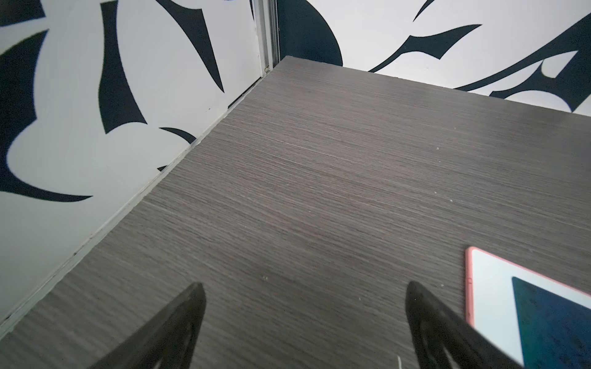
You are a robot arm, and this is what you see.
* **Wrist image vertical direction from the gripper's centerline for the tablet:** Down
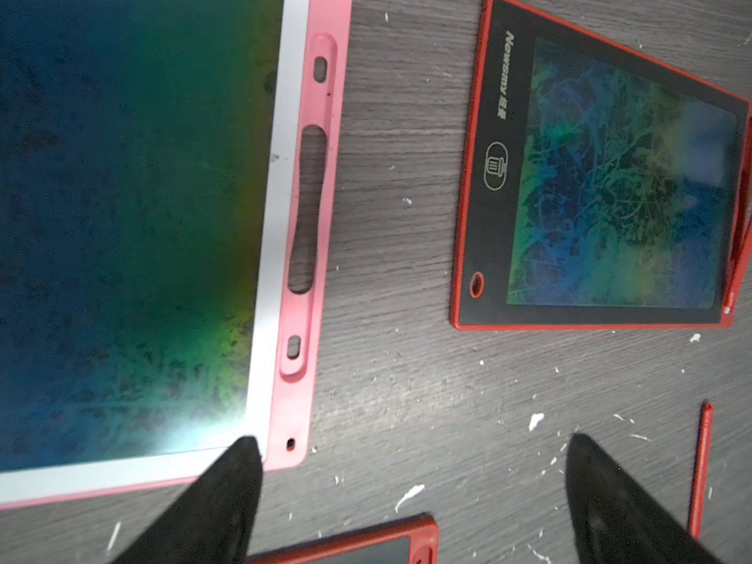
* **Wrist image vertical direction from the gripper's centerline for the pink-framed tablet:** Up
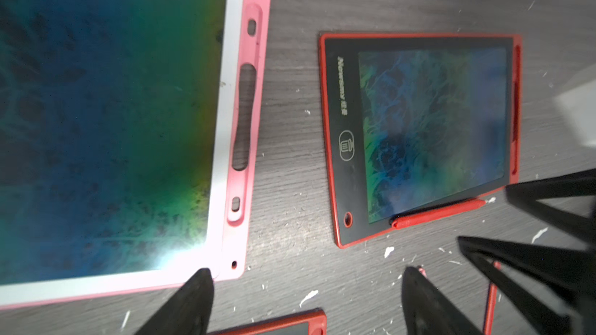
* **Wrist image vertical direction from the gripper's centerline for the pink tablet:** Up
